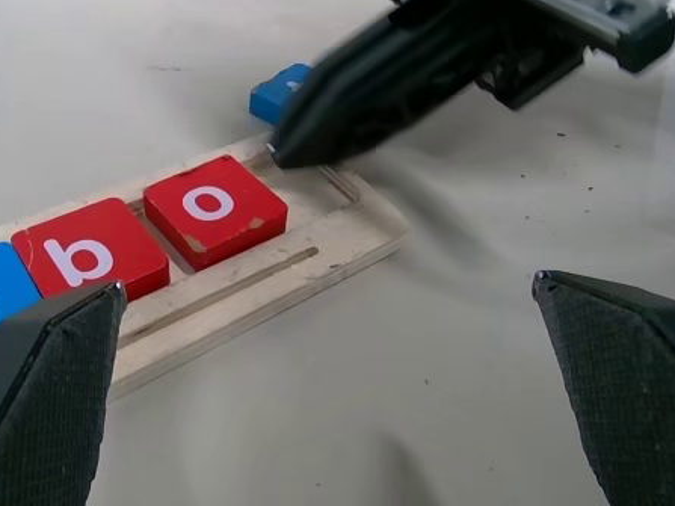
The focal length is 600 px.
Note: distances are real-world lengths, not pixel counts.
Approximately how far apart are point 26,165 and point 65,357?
0.123 meters

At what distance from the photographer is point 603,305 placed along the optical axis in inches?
3.37

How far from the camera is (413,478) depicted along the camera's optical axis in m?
0.126

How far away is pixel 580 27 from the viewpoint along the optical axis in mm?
147

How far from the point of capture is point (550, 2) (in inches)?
5.96

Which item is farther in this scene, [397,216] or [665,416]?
[397,216]

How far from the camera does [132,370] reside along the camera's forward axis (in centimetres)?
12.7

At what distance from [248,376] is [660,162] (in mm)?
183

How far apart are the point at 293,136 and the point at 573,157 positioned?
0.110m

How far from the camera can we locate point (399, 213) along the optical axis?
178 mm

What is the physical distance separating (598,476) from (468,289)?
0.288ft

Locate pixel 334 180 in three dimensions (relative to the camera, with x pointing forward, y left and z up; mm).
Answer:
(186, 1, 22)

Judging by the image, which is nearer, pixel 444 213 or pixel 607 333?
pixel 607 333

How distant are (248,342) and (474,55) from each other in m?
0.102

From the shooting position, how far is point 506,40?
0.174 meters

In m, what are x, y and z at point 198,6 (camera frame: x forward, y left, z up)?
(0.270, 0.064, 0.113)

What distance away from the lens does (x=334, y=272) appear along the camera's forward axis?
0.159 meters

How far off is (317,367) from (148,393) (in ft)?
0.130

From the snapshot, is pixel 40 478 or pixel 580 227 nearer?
pixel 40 478

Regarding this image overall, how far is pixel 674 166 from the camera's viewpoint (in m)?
0.234

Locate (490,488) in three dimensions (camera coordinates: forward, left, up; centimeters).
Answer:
(12.7, -3.2, -5.0)

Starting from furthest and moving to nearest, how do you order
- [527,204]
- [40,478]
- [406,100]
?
[527,204], [406,100], [40,478]

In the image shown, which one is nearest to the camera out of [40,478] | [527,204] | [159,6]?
[40,478]
